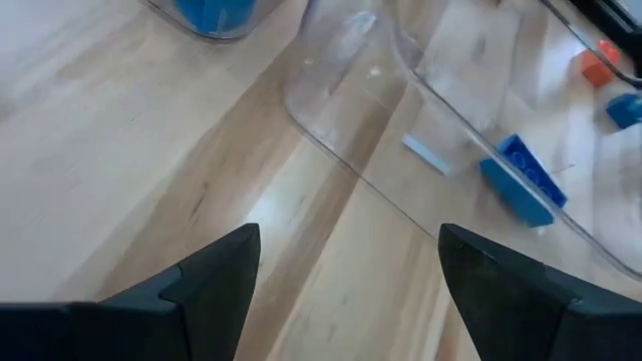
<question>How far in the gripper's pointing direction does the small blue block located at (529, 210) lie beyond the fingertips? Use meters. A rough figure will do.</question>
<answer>0.14m.</answer>
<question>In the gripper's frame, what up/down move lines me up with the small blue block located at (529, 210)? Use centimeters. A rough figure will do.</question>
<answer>Down 5cm.</answer>
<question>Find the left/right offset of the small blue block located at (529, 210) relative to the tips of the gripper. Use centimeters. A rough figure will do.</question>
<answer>Right 15cm.</answer>
